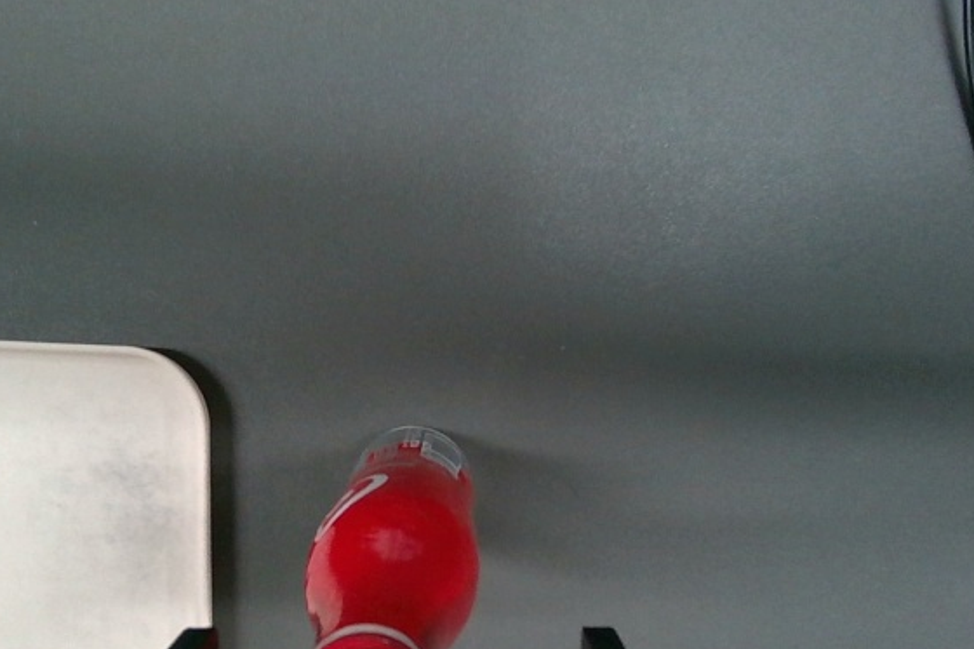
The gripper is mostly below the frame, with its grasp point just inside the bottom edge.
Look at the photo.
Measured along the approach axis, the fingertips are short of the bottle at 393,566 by 0.007 meters.
